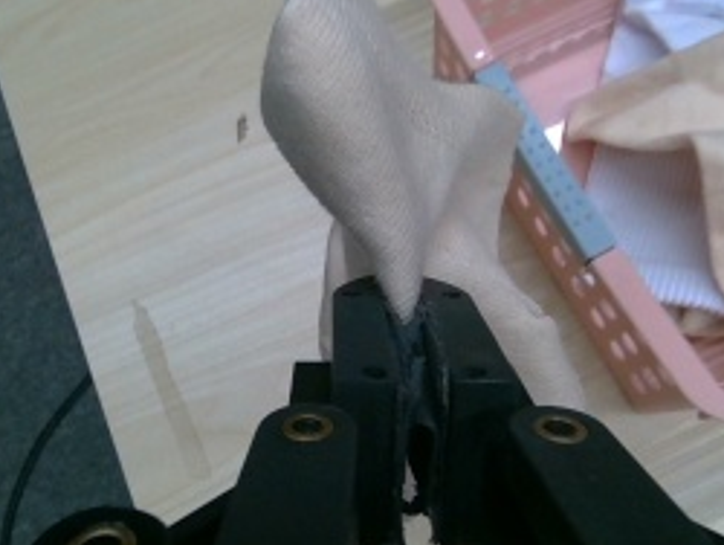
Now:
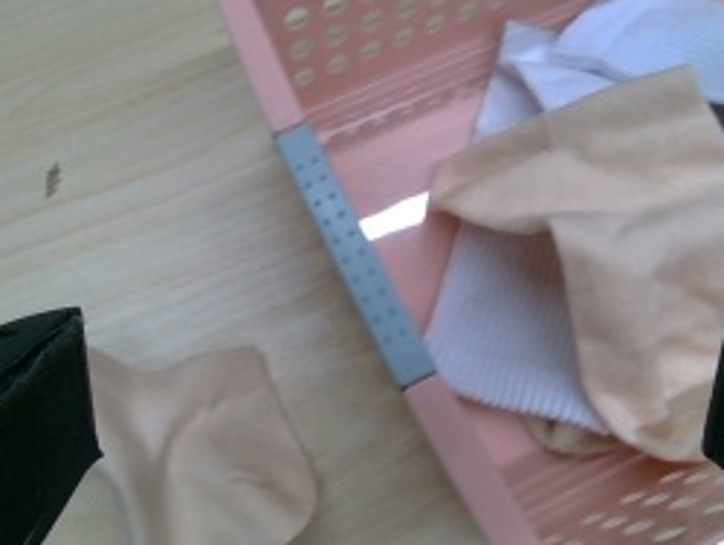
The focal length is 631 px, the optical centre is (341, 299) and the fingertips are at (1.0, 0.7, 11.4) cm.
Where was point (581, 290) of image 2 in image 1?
[717, 192]
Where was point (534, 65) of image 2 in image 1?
[658, 12]
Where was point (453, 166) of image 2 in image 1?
[589, 103]
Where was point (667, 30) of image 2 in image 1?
out of view
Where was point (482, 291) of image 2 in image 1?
[617, 206]
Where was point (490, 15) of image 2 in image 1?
out of view
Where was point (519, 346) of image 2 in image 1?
[653, 250]
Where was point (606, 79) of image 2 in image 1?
out of view
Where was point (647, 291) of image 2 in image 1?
out of view
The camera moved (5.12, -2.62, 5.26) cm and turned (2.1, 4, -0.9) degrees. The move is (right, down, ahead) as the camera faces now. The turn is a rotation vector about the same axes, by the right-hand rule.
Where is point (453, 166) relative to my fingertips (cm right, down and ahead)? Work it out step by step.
In image 1: (589, 103)
Lens distortion: small
Without the rotation = (589, 103) rotated by (-2.1, -4, 0.9) degrees = (540, 136)
Shift in x = 540 − 453 = 87 px
Pixels from centre = 540 − 341 = 199 px
Depth = (focal length × move right − pixels from centre × move ahead) / shift = (631 × 5.12 − 199 × 5.26) / 87 = (3230.72 − 1046.74) / 87 = 2183.98 / 87 = 25.1 cm
Right of the camera = (x − centre x) × depth / focal length = (453 − 341) × 25.1 / 631 = 4.5 cm
Down from the camera = (y − centre y) × depth / focal length = (166 − 299) × 25.1 / 631 = -5.3 cm
From the fingertips = (right, down, depth) − fingertips = (4.5, -5.3, 25.1) − (1.0, 0.7, 11.4) = (3.5, -6.0, 13.7) cm
Is that point where the fingertips would close? no
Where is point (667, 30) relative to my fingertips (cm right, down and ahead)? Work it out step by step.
In image 1: out of view, so can't triangulate
Estimated depth ≈ 24.8 cm
Right of the camera ≈ 12.9 cm
Down from the camera ≈ -10.7 cm
From the fingertips = (right, down, depth) − fingertips = (12.9, -10.7, 24.8) − (1.0, 0.7, 11.4) = (11.9, -11.4, 13.4) cm
Is that point where the fingertips would close? no
